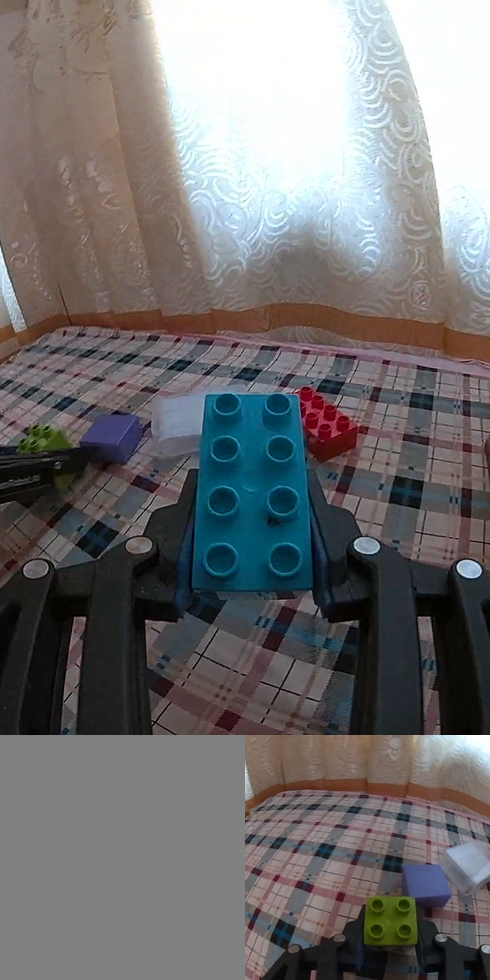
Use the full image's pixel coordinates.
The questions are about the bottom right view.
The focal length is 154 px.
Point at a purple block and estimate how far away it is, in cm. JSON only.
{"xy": [425, 885], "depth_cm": 12.9}
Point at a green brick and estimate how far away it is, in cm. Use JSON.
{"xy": [390, 921], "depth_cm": 8.4}
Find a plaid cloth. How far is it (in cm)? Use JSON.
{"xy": [293, 861], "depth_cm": 15.7}
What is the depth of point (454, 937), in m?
0.121
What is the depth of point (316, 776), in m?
0.272
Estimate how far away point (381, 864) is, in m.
0.168
